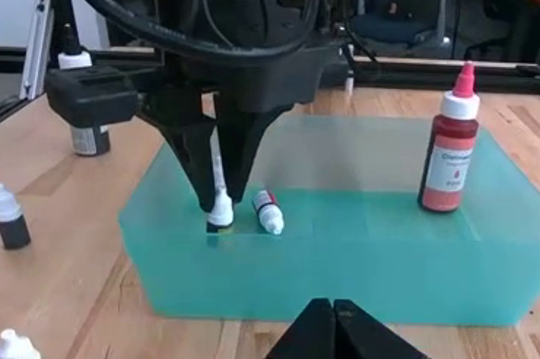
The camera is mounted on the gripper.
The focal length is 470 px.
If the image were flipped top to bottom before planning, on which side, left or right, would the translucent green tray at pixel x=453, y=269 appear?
right
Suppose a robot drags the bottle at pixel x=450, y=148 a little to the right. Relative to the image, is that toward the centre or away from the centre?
away from the centre
